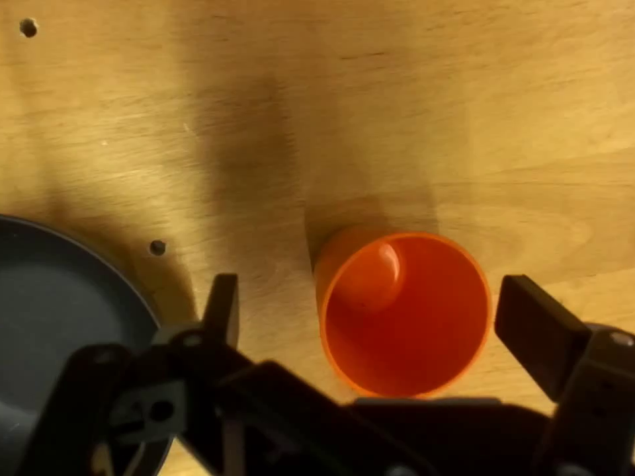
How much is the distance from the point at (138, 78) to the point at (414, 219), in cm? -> Roughly 17.3 centimetres
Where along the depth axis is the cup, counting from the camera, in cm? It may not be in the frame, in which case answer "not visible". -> Roughly 26.3 centimetres
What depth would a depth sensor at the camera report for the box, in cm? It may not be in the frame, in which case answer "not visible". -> not visible
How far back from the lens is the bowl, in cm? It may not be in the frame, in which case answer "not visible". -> Roughly 26.7 centimetres
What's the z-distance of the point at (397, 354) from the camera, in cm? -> Roughly 24.5 centimetres
